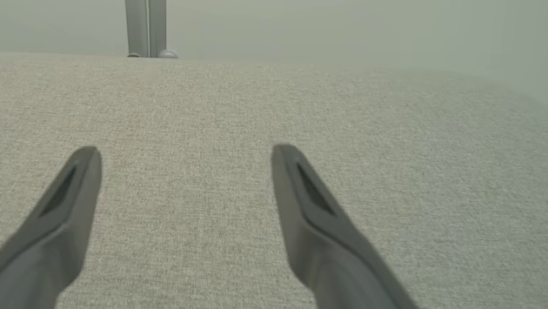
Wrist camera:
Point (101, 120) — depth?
Roughly 0.308 meters.
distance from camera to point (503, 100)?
Roughly 0.448 meters.
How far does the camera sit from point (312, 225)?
Roughly 0.089 meters.
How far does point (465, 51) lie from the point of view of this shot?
Roughly 0.760 meters.
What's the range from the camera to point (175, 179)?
Roughly 0.270 meters.
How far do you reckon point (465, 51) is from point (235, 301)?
Roughly 0.674 meters.
